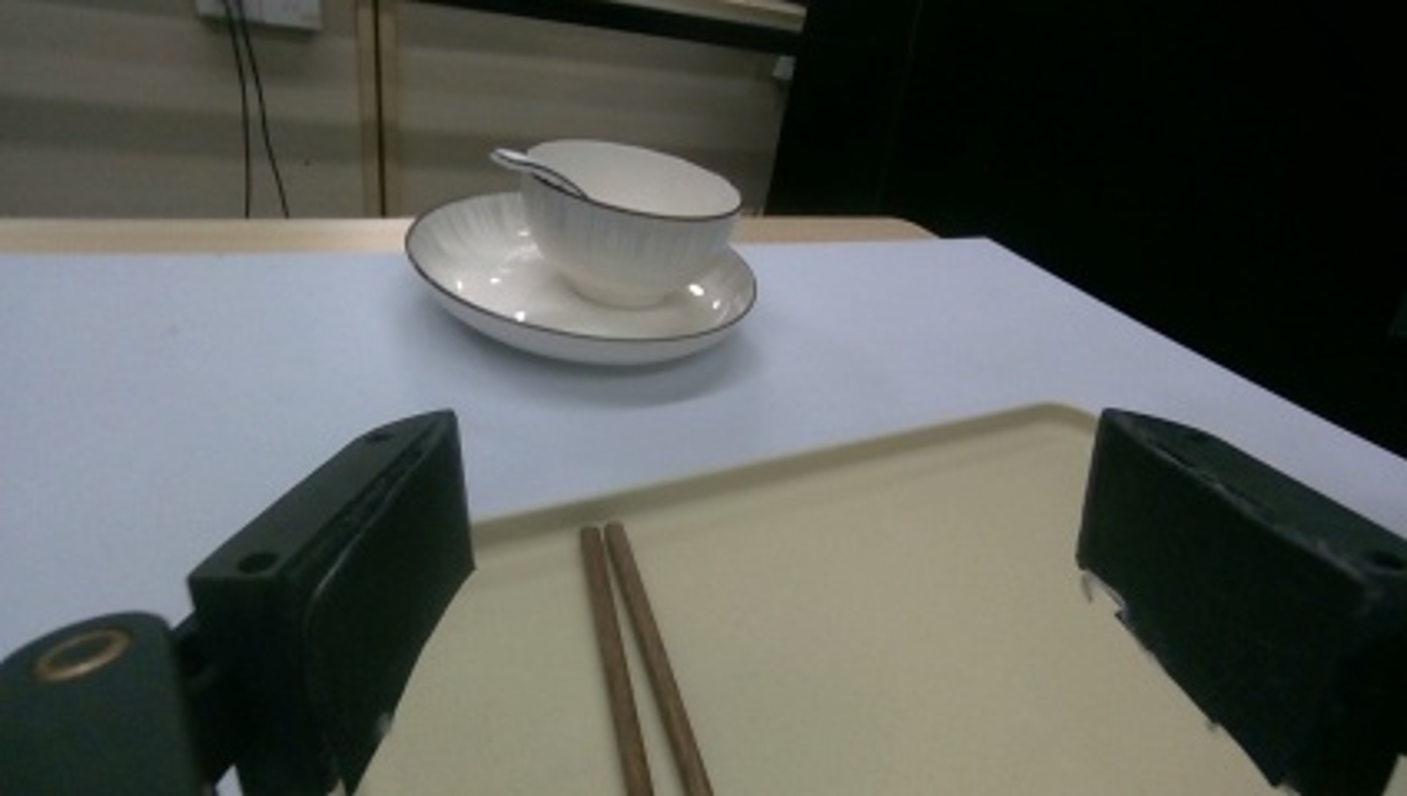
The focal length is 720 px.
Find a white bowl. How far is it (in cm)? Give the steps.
Pixel: (632, 240)
Edges: (526, 202), (726, 251)
Size in the image = sqrt((726 - 526)**2 + (251 - 202)**2) = 206 px
True size ~ 10.0 cm
Distance from the camera = focal length * true size / size in the image = 720 * 10.0 / 206 = 35.0 cm
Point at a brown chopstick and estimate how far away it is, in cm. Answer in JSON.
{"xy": [598, 578], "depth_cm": 22.6}
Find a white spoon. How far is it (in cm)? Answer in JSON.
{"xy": [509, 157], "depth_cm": 31.9}
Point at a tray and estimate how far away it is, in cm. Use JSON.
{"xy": [900, 655], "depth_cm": 23.3}
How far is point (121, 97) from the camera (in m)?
1.160
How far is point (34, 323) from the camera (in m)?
0.282
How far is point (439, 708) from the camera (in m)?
0.183
